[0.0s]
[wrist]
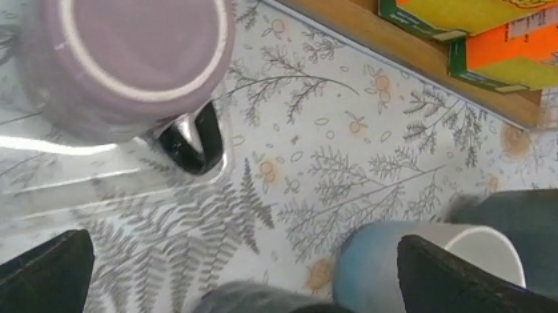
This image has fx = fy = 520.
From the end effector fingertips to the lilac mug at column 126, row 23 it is 11.1 cm.
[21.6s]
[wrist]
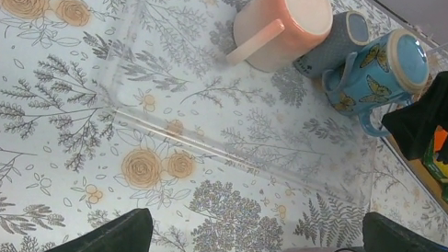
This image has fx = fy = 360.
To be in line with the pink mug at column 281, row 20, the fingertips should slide 2.2 cm right.
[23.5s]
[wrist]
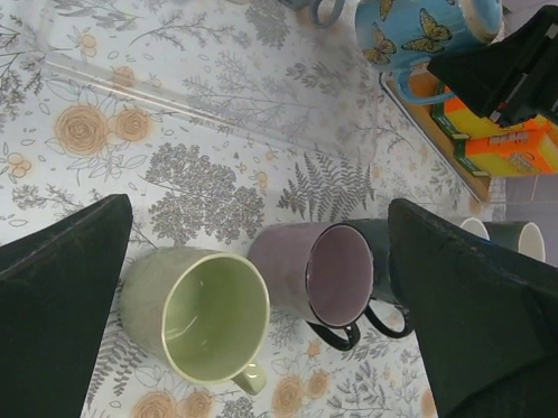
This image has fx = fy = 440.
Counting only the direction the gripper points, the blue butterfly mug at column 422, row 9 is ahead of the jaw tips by 26.8 cm.
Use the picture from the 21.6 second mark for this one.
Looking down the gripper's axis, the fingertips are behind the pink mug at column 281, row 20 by 28.0 cm.
